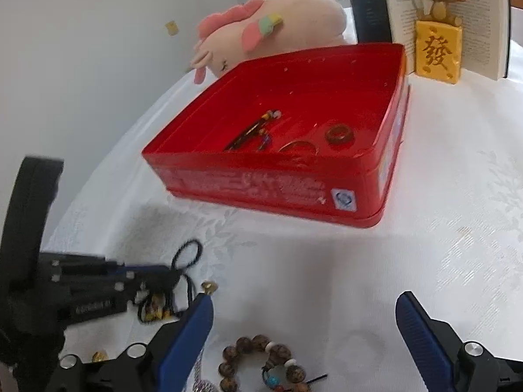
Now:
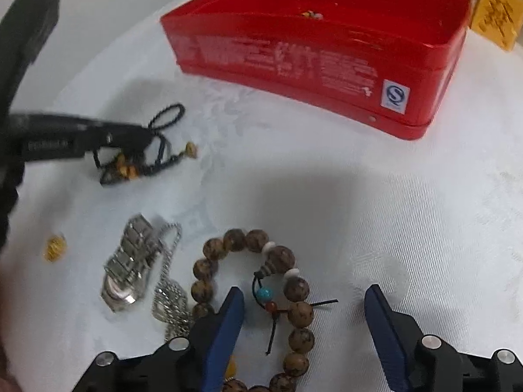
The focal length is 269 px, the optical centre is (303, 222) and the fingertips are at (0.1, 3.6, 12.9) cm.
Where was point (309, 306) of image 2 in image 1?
[306, 385]
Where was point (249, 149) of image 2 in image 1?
[241, 268]
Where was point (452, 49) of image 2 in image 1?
[384, 137]
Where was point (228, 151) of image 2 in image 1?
[226, 272]
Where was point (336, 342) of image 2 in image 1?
out of view
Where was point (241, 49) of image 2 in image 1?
[215, 179]
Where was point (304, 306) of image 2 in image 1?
[302, 385]
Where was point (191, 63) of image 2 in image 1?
[179, 190]
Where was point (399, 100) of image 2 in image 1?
[348, 202]
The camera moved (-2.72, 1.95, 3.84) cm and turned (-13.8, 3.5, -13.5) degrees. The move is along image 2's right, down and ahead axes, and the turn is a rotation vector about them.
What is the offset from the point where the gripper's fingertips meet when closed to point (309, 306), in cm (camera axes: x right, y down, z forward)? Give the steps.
Match in image 1: (306, 385)
Lens distortion: too large to triangulate
Depth ≈ 11.2 cm
Right of the camera = (x − centre x) × depth / focal length = (309 − 303) × 11.2 / 269 = 0.2 cm
Down from the camera = (y − centre y) × depth / focal length = (306 − 222) × 11.2 / 269 = 3.5 cm
Offset = (right, down, depth) − fingertips = (0.2, 3.5, 11.2) − (0.1, 3.6, 12.9) = (0.1, -0.1, -1.7) cm
Between the fingers? yes
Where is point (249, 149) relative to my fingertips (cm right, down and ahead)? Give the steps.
Match in image 1: (241, 268)
Lens distortion: too large to triangulate
Depth ≈ 16.4 cm
Right of the camera ≈ -3.5 cm
Down from the camera ≈ -4.7 cm
Offset = (right, down, depth) − fingertips = (-3.5, -4.7, 16.4) − (0.1, 3.6, 12.9) = (-3.6, -8.3, 3.5) cm
Between the fingers? no
